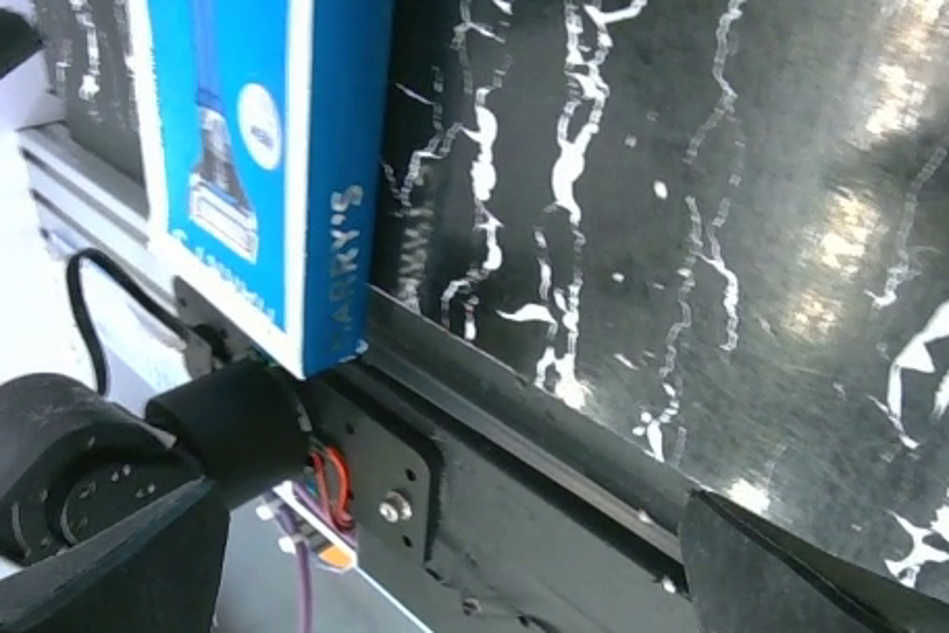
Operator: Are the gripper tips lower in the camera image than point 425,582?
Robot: No
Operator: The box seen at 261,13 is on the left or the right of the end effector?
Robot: Left
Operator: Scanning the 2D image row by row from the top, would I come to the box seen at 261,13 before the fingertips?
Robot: Yes
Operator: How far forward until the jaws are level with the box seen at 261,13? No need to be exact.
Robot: Approximately 174 mm
